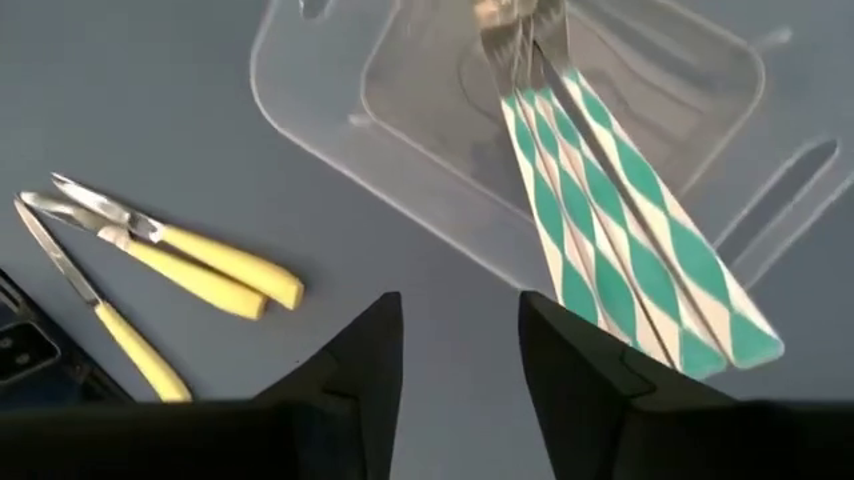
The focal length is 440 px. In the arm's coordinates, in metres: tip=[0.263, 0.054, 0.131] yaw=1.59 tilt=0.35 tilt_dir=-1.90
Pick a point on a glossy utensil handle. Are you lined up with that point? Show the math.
Glossy utensil handle: pixel (238, 264)
Going straight down, the gripper lands at: (527, 216)
Gap right in the image ≈ -0.181 m
Gap up in the image ≈ -0.042 m
Image right, in the arm's axes = (cos(yaw), sin(yaw)) = (cos(1.59), sin(1.59)) = (-0.019, 1.000)
Image up, in the arm's axes = (-sin(yaw), cos(yaw)) = (-1.000, -0.019)
Move = gap right × image right + gap up × image up = -0.181 × (-0.019, 1.000) + (-0.042) × (-1.000, -0.019) = (0.045, -0.180) m
Target = tip + move = (0.263, 0.054) + (0.045, -0.180) = (0.308, -0.126) m
Length of the move = √(0.045² + (-0.180)²) = 0.186 m
Lined up (within 0.02 m)? 0.186 ≥ 0.02, so no
